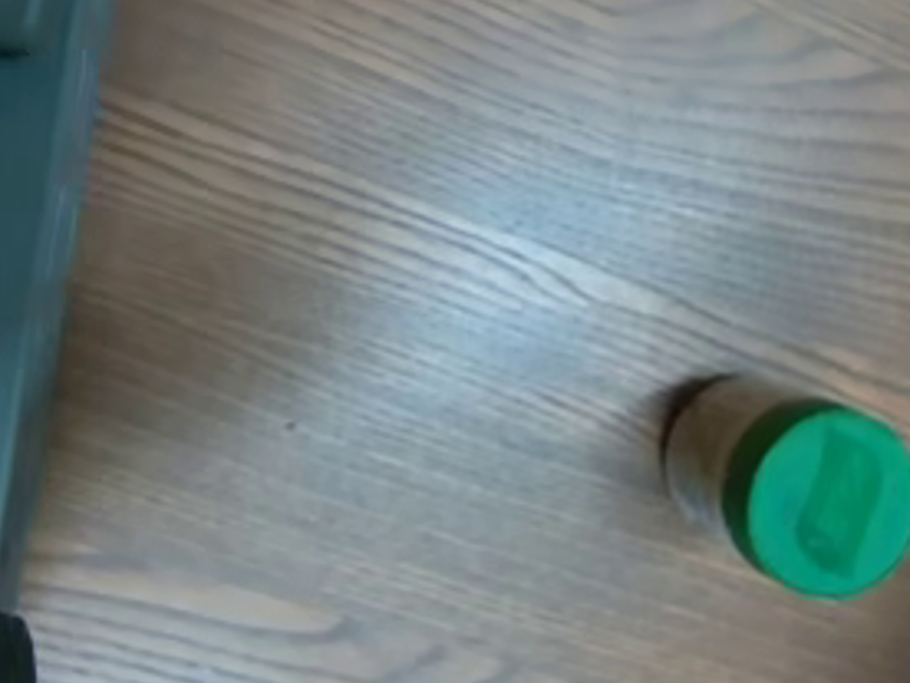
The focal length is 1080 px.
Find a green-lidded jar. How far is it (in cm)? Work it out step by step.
Location: (796, 480)
Endpoints: (750, 563), (829, 404)
Size in pixels = sqrt((829 - 750)^2 + (563 - 404)^2) = 178 px
Real size: about 6.0 cm
Distance = focal length * real size / size in pixels = 1080 * 6.0 / 178 = 36.4 cm
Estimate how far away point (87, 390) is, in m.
0.39
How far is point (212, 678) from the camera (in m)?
0.41
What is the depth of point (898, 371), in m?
0.46
